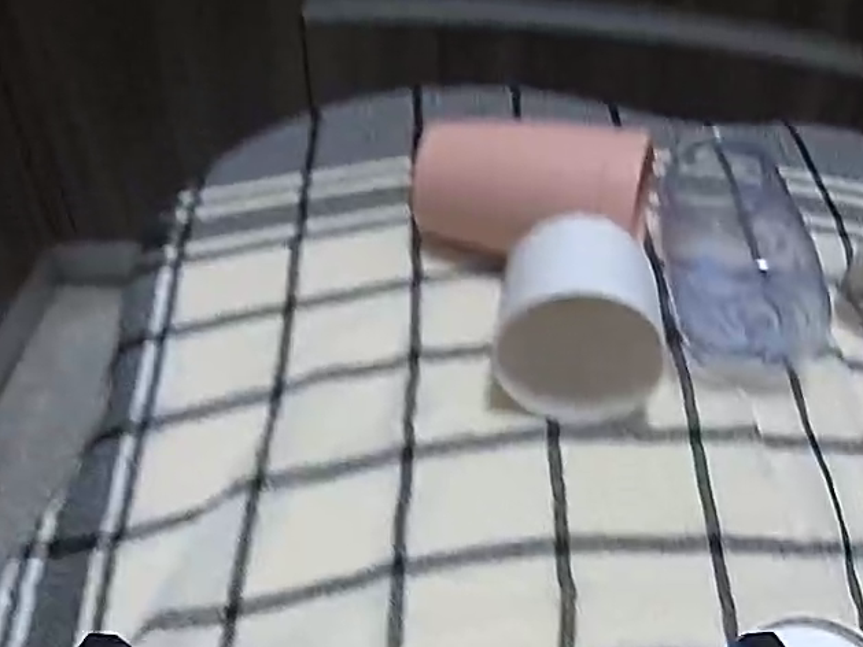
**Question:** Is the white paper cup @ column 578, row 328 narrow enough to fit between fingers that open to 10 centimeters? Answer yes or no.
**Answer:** Yes

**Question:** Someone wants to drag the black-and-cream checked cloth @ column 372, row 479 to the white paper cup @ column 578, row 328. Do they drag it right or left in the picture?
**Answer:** right

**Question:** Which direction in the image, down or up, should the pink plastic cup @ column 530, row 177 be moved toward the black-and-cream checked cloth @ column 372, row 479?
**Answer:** down

